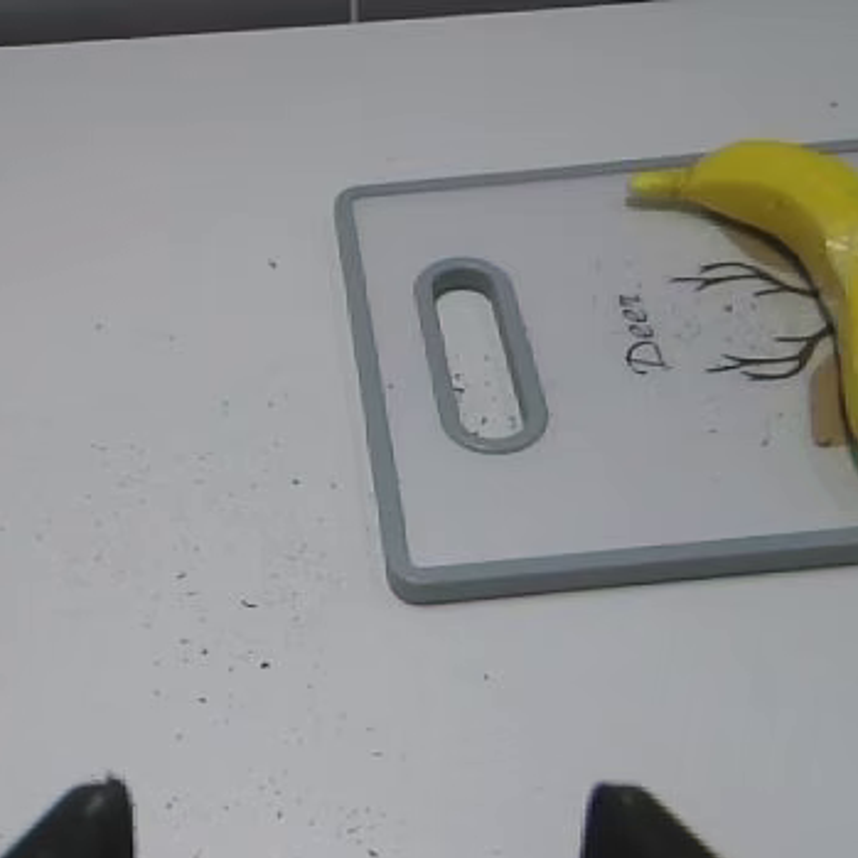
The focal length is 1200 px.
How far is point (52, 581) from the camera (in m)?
0.42
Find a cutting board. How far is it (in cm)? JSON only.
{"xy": [721, 554], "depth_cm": 40.9}
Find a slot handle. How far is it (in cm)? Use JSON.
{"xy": [480, 357], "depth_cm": 47.8}
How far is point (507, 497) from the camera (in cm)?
42.8
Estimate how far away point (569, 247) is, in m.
0.51
